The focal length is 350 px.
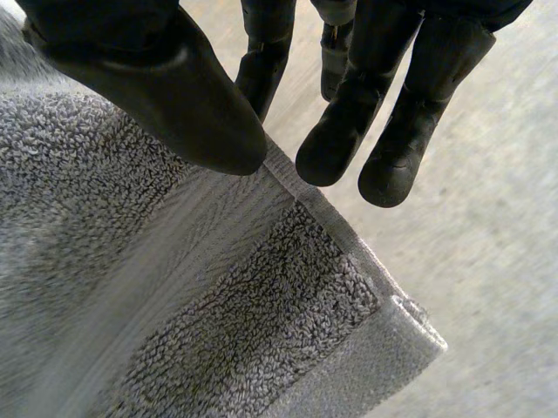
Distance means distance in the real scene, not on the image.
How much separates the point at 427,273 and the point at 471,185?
0.196 m

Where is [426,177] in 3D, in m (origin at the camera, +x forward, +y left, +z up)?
(0.697, -0.307, 0.059)

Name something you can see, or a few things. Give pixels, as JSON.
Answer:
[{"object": "towel", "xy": [175, 304]}]

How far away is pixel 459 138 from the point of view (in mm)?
685

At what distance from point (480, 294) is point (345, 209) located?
313 mm

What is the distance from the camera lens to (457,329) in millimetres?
679

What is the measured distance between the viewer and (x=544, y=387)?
646 millimetres

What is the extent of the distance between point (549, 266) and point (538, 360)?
0.179 metres

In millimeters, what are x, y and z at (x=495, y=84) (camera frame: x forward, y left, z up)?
(673, -435, 240)

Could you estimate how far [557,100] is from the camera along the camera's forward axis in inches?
25.67

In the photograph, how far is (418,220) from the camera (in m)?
0.695

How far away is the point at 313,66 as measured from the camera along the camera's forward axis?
74.6 centimetres

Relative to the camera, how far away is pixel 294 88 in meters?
0.752

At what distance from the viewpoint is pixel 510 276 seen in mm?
663

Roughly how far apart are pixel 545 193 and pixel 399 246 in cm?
28.9
